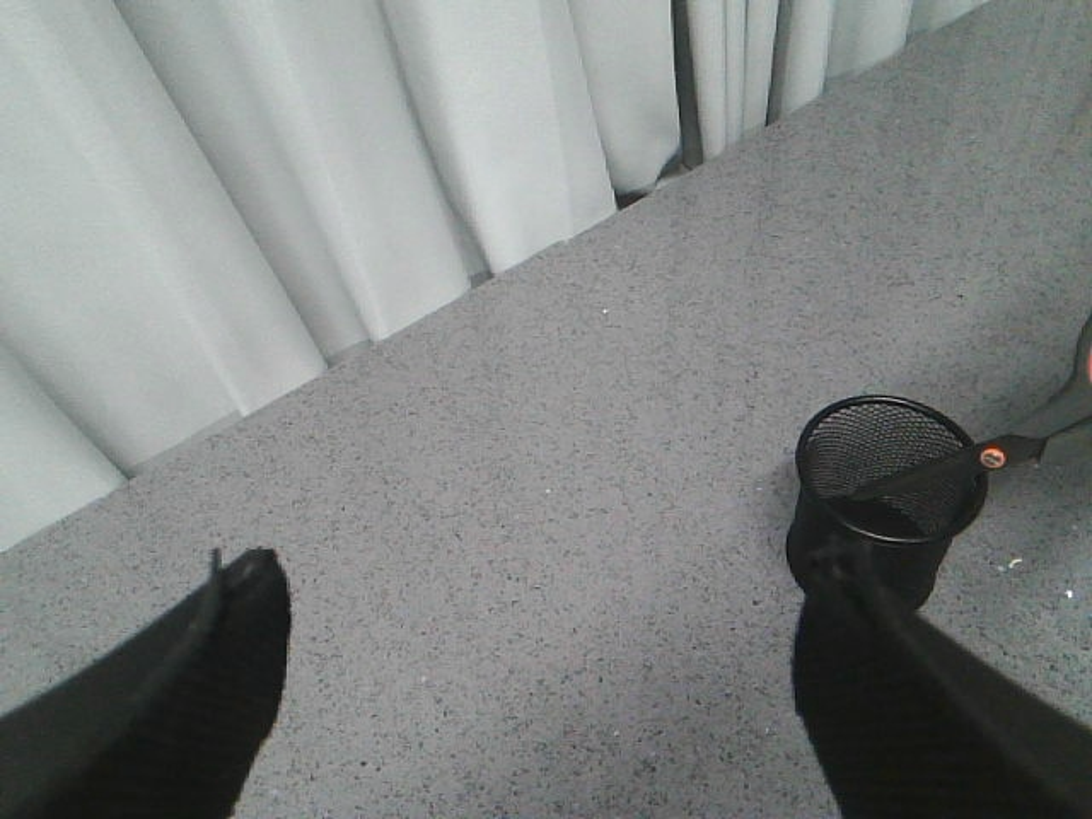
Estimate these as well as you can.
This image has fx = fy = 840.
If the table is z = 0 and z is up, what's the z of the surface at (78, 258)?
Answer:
162 millimetres
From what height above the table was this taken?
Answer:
463 millimetres
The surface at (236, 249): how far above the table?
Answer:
134 millimetres
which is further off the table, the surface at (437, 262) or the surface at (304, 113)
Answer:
the surface at (304, 113)
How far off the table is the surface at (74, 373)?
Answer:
79 millimetres
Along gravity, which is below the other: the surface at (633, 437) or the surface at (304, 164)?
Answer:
the surface at (633, 437)
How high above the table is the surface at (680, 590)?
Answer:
0 millimetres
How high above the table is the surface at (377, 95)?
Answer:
183 millimetres
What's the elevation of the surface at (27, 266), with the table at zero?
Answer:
164 millimetres
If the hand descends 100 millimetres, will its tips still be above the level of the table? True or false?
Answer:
true
